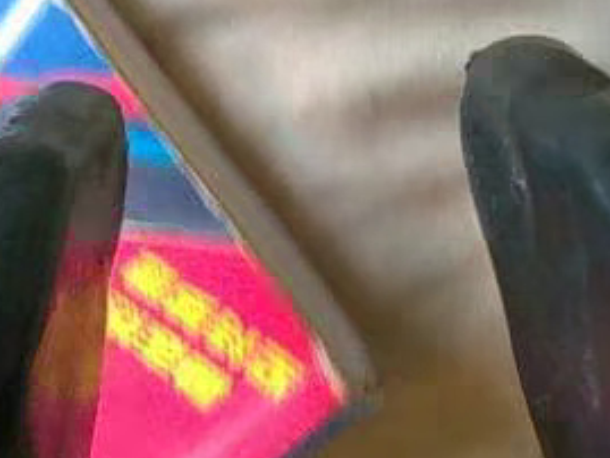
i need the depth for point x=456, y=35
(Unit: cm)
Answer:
13.0cm or so.
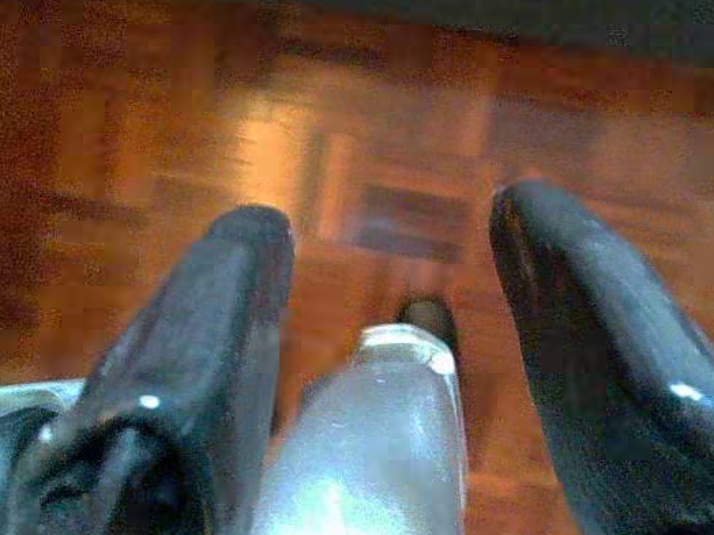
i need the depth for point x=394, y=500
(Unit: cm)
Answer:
14.7cm or so.
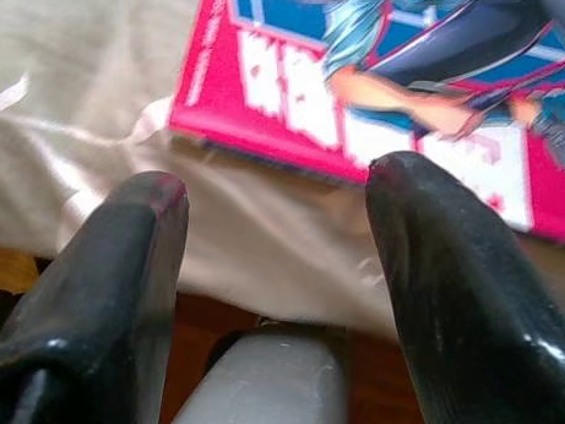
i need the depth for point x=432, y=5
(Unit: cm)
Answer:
19.8cm or so.
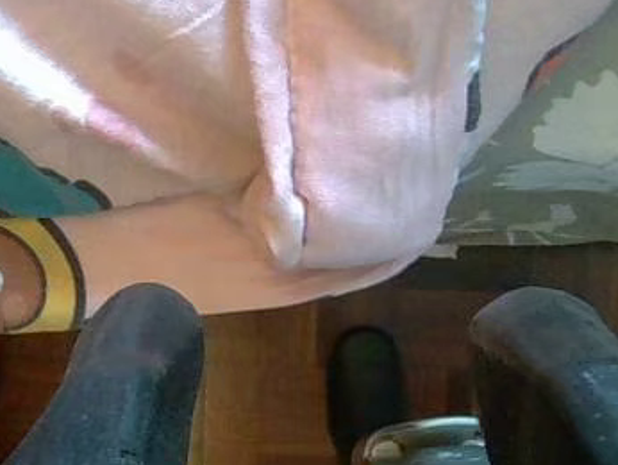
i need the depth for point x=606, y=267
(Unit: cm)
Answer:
68.9cm or so.
